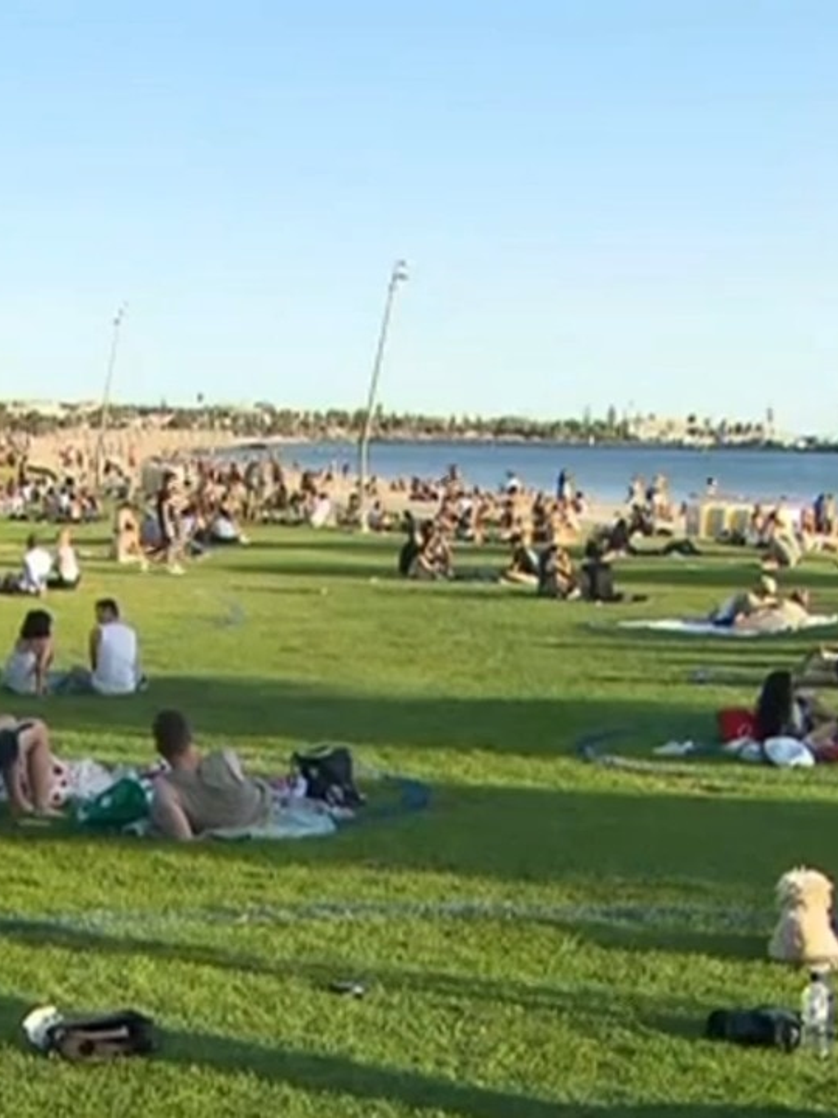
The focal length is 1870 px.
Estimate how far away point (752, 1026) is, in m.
7.477
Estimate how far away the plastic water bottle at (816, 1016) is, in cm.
746.1
